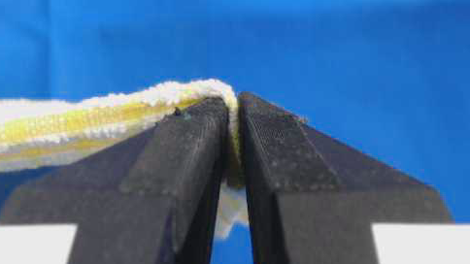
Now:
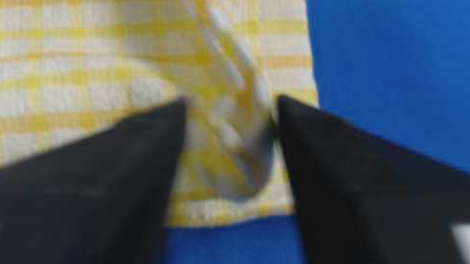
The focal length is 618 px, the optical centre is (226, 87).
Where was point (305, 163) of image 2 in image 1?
on the gripper
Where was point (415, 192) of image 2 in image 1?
on the gripper
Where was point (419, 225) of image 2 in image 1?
on the gripper
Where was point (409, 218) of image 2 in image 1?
on the gripper
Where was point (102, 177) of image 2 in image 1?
on the gripper
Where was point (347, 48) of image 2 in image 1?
out of view
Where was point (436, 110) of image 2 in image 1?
out of view
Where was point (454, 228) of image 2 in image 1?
on the gripper
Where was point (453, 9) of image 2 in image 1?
out of view
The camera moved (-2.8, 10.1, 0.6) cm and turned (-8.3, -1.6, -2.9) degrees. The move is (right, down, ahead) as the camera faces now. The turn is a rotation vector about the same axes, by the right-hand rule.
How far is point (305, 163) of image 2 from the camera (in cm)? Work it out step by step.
Match in image 1: it moves with the camera, so can't triangulate
Estimated depth: about 12.8 cm
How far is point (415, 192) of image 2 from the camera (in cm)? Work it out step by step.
Match in image 1: it moves with the camera, so can't triangulate
Estimated depth: about 9.3 cm
